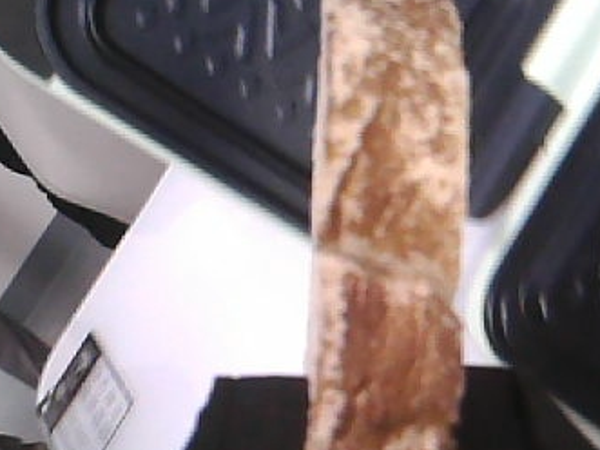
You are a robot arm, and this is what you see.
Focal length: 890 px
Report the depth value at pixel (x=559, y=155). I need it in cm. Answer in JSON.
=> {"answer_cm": 30.3}
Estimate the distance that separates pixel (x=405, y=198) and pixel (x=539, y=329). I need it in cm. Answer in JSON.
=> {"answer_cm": 18.9}
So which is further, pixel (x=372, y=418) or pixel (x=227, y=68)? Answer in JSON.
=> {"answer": "pixel (x=227, y=68)"}
